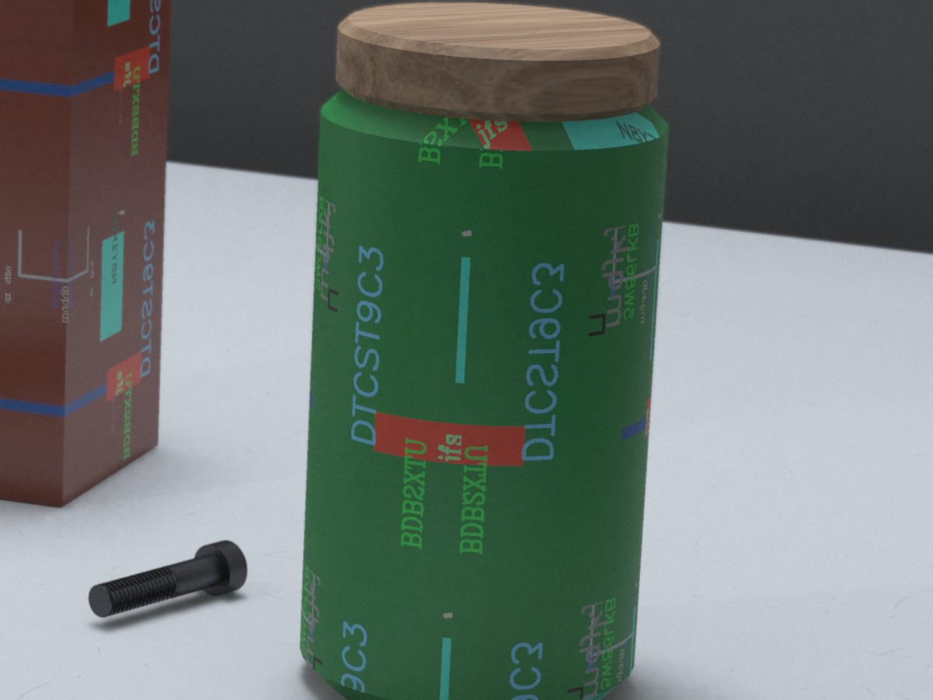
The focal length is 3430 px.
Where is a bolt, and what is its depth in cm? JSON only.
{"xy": [174, 580], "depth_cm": 79.5}
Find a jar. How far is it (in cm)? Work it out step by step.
Location: (482, 353)
Endpoints: (311, 347), (653, 360)
Apparent span = √((653 − 311)² + (360 − 347)²) = 342 px
Real span ≈ 7.3 cm
Distance from the camera = focal length × real span / apparent span = 3430 × 7.3 / 342 = 73.2 cm
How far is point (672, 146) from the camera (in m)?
1.316
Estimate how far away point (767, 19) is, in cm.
129.3
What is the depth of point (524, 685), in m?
0.726
